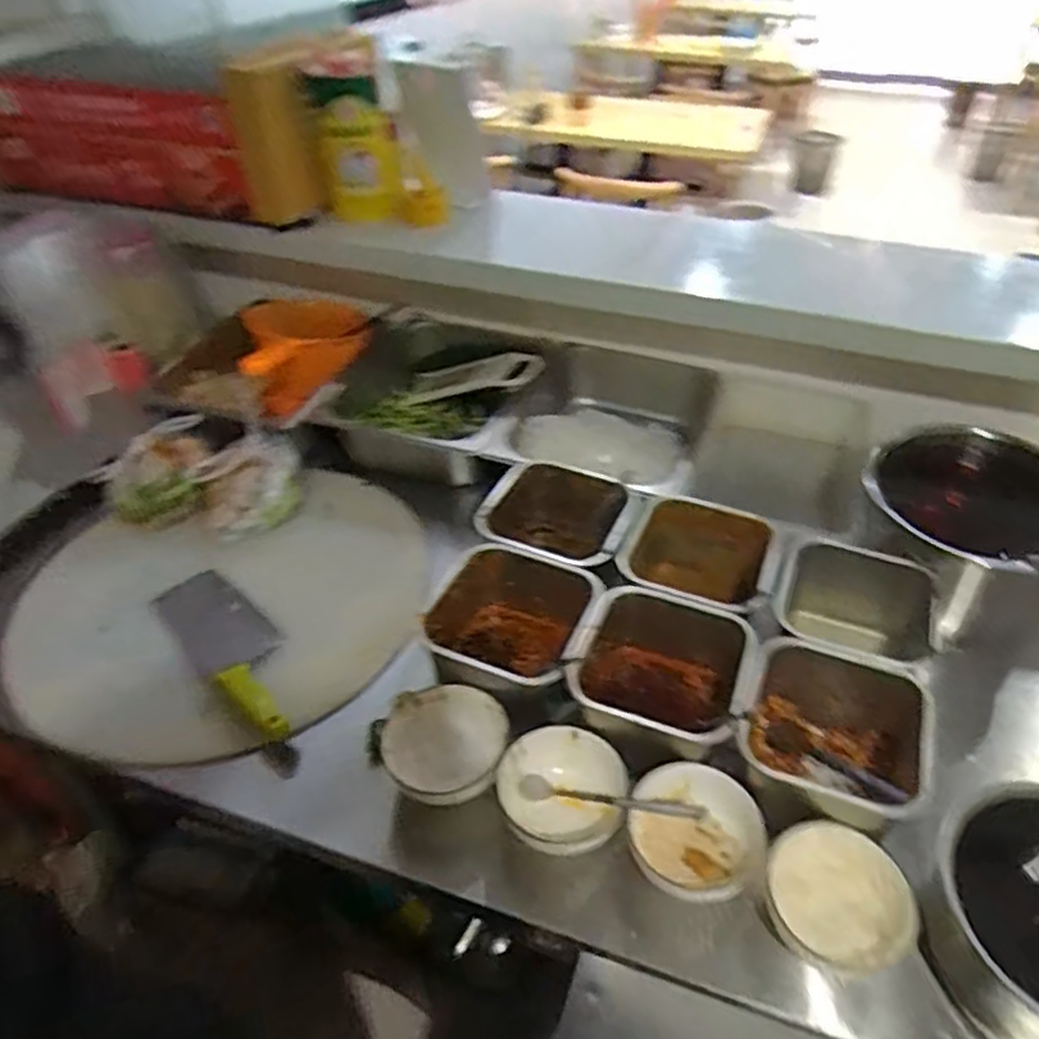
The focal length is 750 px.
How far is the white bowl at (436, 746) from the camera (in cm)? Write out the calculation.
Edges: (379, 743), (508, 743)
True size ≈ 12.3 cm
Size in pixels = 508 - 379 = 129 px
Distance = focal length × true size / size in pixels = 750 × 12.3 / 129 = 71.5 cm
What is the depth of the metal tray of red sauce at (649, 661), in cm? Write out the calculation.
Edges: (574, 643), (745, 696)
True size ≈ 17.9 cm
Size in pixels = √((745 - 574)² + (696 - 643)²) = 179 px
Distance = focal length × true size / size in pixels = 750 × 17.9 / 179 = 75.0 cm
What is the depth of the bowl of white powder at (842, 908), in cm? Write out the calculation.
Edges: (842, 824), (843, 976)
True size ≈ 12.4 cm
Size in pixels = √((843 - 842)² + (976 - 824)²) = 152 px
Distance = focal length × true size / size in pixels = 750 × 12.4 / 152 = 61.2 cm
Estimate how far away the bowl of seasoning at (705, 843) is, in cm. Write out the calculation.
Edges: (627, 832), (766, 832)
True size ≈ 12.2 cm
Size in pixels = 766 - 627 = 139 px
Distance = focal length × true size / size in pixels = 750 × 12.2 / 139 = 65.8 cm
